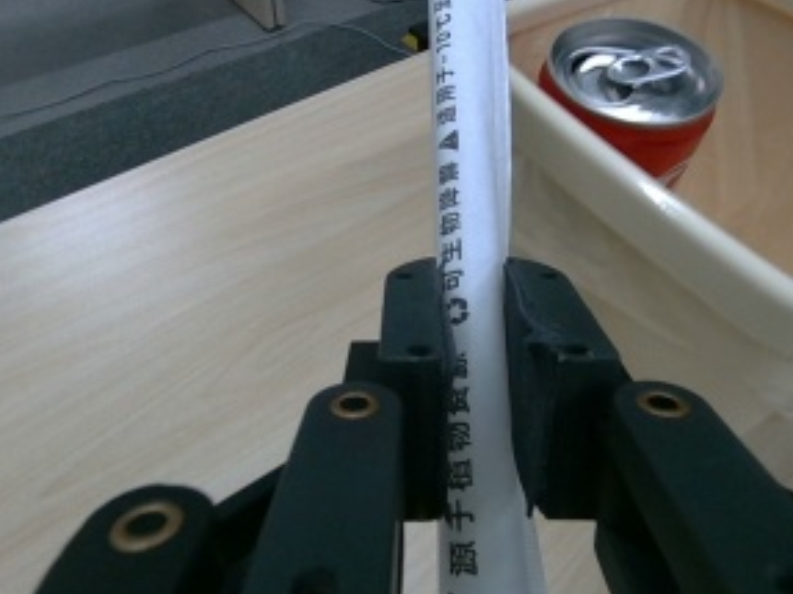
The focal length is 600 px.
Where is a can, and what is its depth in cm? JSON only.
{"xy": [631, 75], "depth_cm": 18.5}
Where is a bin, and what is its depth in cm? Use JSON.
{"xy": [777, 277], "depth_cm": 14.4}
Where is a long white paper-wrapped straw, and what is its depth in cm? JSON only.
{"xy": [487, 548], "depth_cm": 8.4}
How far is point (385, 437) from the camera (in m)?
0.066
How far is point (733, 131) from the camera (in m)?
0.290
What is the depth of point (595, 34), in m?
0.196
